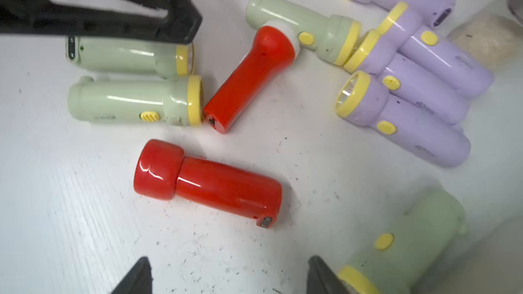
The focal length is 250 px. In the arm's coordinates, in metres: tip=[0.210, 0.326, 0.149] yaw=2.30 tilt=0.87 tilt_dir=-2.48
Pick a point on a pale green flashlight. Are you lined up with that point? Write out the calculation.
Pale green flashlight: at (396, 254)
Going straight down, the gripper lands at: (218, 253)
Offset right in the picture ≈ 0.136 m
Offset up in the picture ≈ 0.002 m
Picture right, in the arm's axes = (cos(yaw), sin(yaw)) = (cos(2.30), sin(2.30)) = (-0.666, 0.746)
Picture up, in the arm's axes = (-sin(yaw), cos(yaw)) = (-0.746, -0.666)
Move = offset right × picture right + offset up × picture up = 0.136 × (-0.666, 0.746) + 0.002 × (-0.746, -0.666) = (-0.092, 0.100) m
Target = tip + move = (0.210, 0.326) + (-0.092, 0.100) = (0.118, 0.426) m
Length of the move = √((-0.092)² + 0.100²) = 0.136 m
Lined up (within 0.02 m)? 0.136 ≥ 0.02, so no
